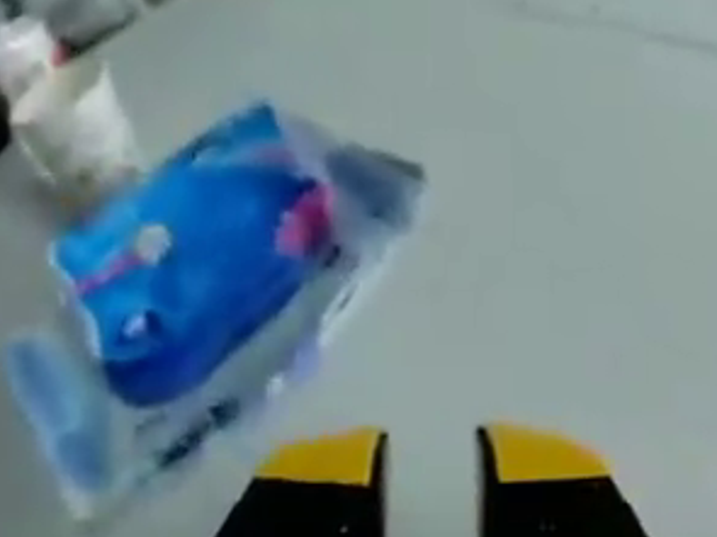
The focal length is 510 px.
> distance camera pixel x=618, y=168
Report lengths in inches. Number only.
9.1
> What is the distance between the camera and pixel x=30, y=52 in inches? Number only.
10.1
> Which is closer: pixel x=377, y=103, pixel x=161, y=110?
pixel x=377, y=103
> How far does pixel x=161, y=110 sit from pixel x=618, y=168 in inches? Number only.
12.7
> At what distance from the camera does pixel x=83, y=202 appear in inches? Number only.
11.0
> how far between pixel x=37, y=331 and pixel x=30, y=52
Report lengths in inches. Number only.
6.7
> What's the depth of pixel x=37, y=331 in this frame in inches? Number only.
9.7
